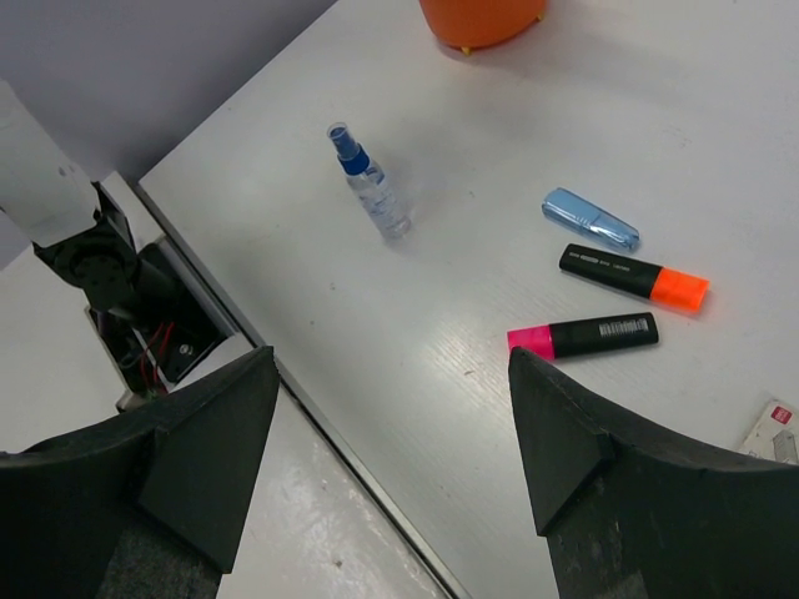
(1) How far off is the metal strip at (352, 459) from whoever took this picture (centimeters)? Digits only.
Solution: 38.4
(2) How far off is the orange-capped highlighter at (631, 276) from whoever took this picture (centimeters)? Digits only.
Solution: 36.1
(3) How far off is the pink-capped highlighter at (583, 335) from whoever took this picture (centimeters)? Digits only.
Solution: 35.3
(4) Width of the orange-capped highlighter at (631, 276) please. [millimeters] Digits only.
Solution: 24
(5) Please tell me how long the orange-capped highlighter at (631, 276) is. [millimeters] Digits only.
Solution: 104
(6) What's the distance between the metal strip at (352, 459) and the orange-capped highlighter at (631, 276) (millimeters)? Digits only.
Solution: 254
